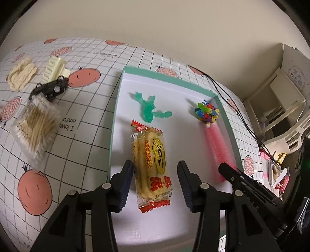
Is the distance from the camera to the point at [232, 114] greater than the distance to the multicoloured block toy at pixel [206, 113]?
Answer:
yes
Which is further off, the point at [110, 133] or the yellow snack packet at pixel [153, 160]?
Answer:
the point at [110, 133]
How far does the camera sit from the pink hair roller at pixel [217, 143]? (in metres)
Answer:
0.190 m
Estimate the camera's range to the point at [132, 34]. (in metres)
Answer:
0.299 m
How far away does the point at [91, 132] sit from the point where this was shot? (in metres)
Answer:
0.147 m
